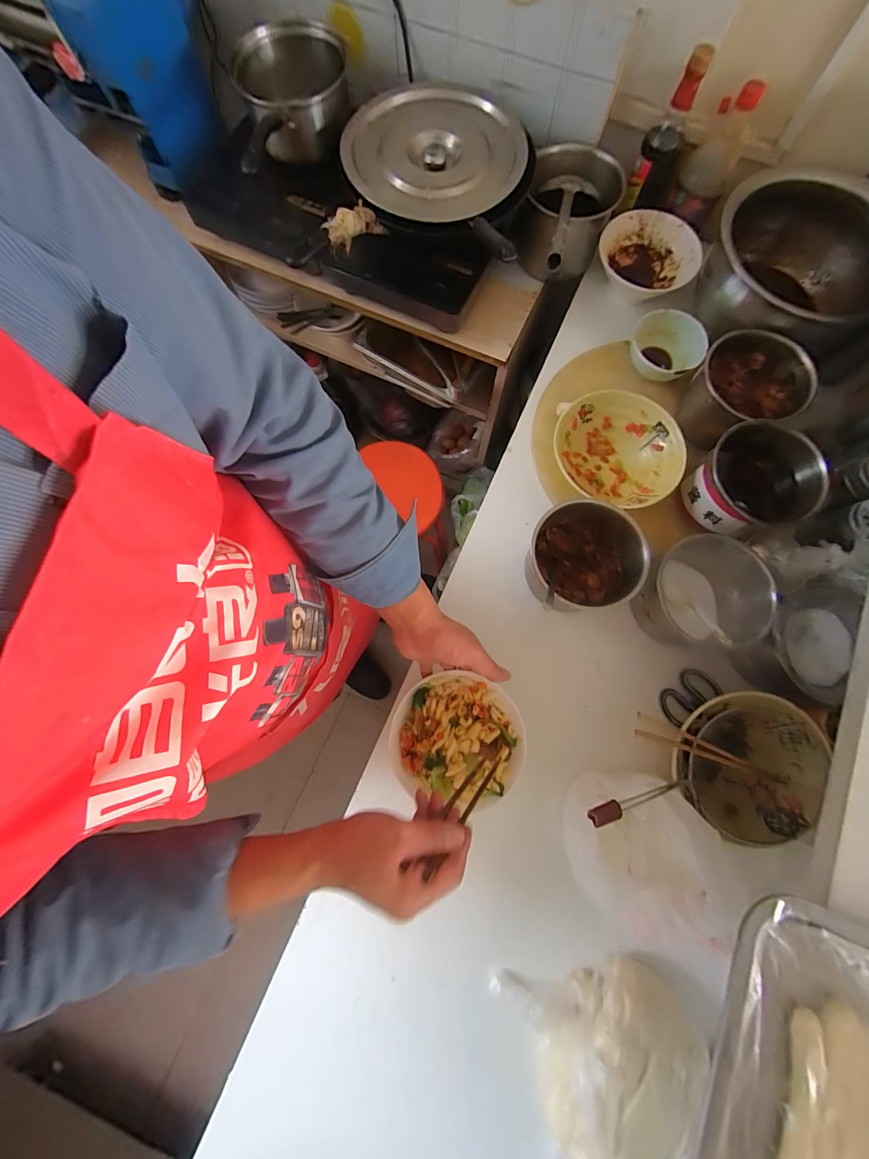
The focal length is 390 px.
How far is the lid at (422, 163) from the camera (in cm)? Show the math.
Endpoints: (339, 153), (529, 153)
Physical size: about 31.0 cm
Size in pixels = 529 - 339 = 190 px
Depth = focal length * physical size / size in pixels = 390 * 31.0 / 190 = 63.6 cm
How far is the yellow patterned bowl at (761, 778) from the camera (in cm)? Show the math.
Endpoints: (673, 769), (830, 769)
Physical size: about 21.1 cm
Size in pixels = 830 - 673 = 157 px
Depth = focal length * physical size / size in pixels = 390 * 21.1 / 157 = 52.4 cm
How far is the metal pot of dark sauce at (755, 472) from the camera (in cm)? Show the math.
Endpoints: (681, 486), (830, 486)
Physical size: about 21.8 cm
Size in pixels = 830 - 681 = 149 px
Depth = focal length * physical size / size in pixels = 390 * 21.8 / 149 = 57.1 cm
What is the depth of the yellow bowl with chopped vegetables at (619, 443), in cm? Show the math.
Endpoints: (553, 450), (686, 450)
Physical size: about 20.9 cm
Size in pixels = 686 - 553 = 133 px
Depth = focal length * physical size / size in pixels = 390 * 20.9 / 133 = 61.3 cm
